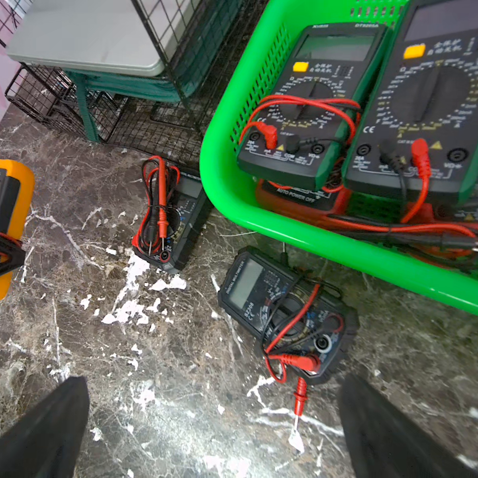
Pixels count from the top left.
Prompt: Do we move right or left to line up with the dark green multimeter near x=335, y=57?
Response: Pretty sure it's right.

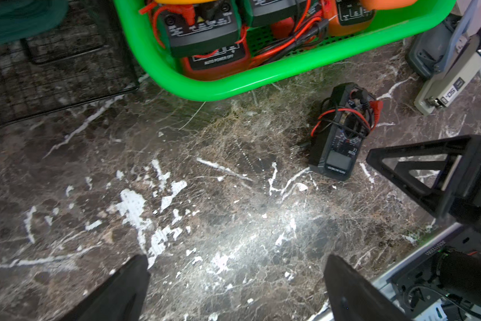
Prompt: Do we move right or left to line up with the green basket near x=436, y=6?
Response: Pretty sure it's right.

